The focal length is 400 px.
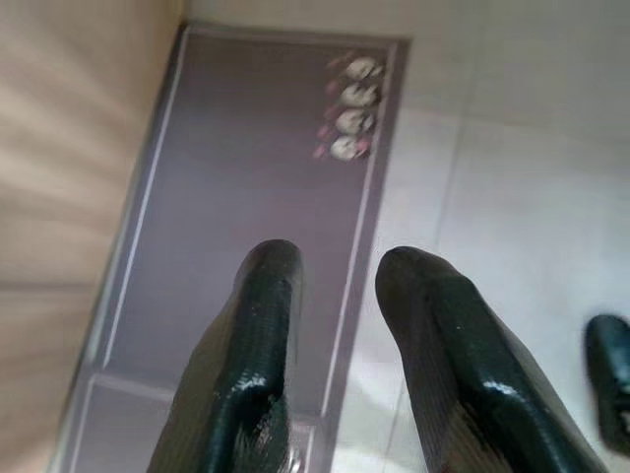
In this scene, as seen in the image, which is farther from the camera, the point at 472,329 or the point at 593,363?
the point at 593,363

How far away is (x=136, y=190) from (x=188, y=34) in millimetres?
343

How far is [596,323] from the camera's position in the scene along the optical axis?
0.588m

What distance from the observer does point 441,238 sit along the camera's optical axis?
64.4 cm

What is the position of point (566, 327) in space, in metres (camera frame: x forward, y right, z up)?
(0.594, 0.376, -0.140)

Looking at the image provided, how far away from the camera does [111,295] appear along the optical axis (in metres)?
0.731

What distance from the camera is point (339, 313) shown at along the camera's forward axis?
0.649m

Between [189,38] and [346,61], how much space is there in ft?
1.118

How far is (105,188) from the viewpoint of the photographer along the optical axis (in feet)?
2.227

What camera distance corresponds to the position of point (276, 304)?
66mm

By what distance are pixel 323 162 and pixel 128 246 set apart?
1.291 ft

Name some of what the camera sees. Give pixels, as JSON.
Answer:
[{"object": "dark grey mat", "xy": [247, 196]}]

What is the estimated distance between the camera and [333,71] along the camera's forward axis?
0.717 m

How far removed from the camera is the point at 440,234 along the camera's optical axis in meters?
0.644

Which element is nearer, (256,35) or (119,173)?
(119,173)

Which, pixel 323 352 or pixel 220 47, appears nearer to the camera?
pixel 323 352

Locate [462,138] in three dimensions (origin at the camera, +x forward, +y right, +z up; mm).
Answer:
(661, 242, 161)

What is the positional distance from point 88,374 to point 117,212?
0.299 m
